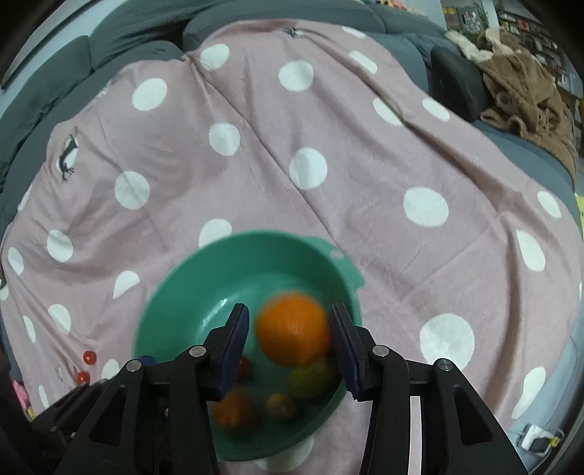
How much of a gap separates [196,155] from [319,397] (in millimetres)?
400

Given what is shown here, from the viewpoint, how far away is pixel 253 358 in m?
0.209

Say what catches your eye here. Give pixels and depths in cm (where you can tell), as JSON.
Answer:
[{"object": "blurred orange", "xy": [294, 330]}, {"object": "bowl", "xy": [200, 298], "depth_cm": 24.2}, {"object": "grey sofa", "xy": [127, 29]}]

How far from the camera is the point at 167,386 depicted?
0.061 meters

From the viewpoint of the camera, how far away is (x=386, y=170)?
11.86 inches

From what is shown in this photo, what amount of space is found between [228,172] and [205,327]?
0.908 feet

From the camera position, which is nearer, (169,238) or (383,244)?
(383,244)

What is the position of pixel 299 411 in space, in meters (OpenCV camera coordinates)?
(0.007, 0.135, 0.154)

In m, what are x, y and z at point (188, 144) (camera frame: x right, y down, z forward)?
(-0.181, -0.188, 0.336)

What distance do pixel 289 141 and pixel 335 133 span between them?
7.7cm

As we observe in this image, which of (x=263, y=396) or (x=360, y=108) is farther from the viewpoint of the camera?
(x=360, y=108)

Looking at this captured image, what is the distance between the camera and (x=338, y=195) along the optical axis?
32.6cm

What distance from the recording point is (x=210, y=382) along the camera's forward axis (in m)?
0.065

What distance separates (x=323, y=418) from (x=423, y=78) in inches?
33.69

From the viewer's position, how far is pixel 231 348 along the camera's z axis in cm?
8.4

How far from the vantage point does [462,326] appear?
0.582ft

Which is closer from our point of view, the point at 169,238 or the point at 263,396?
the point at 263,396

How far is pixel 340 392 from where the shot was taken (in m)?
0.107
